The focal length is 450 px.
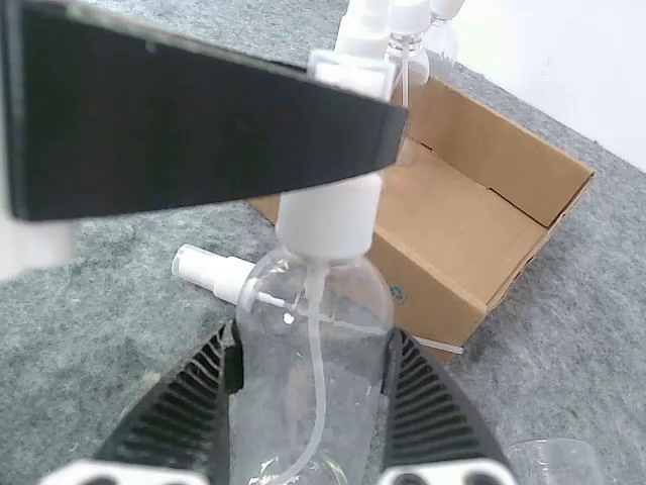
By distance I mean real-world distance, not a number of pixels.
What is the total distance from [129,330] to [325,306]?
0.14 metres

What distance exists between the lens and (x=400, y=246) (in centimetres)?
21.4

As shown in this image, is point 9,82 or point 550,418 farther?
point 550,418

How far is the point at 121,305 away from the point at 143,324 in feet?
0.05

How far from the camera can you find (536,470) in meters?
0.22

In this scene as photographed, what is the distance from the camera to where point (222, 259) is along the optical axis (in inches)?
9.23

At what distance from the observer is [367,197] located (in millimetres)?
105

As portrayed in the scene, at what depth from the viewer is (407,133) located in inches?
13.80

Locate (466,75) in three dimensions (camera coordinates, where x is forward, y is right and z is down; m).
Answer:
(0.457, 0.134, -0.168)

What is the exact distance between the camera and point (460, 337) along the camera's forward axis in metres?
0.22

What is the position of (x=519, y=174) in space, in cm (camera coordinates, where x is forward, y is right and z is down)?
(31.6, 12.9, -4.8)

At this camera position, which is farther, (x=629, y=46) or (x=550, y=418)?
(x=629, y=46)

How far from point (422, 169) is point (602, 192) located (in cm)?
15.6

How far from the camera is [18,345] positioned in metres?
0.20

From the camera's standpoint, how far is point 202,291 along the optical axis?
0.783 feet

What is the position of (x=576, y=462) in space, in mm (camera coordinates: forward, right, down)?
(226, 121, 108)

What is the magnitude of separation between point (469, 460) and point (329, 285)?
0.162 feet

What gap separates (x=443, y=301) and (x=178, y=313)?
13.0cm

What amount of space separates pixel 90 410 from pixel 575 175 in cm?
29.7

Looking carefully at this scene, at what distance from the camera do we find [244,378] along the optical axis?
127mm

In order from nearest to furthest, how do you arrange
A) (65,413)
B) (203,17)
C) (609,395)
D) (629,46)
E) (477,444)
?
1. (477,444)
2. (65,413)
3. (609,395)
4. (629,46)
5. (203,17)

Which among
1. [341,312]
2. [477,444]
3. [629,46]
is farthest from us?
[629,46]

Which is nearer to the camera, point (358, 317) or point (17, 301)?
point (358, 317)
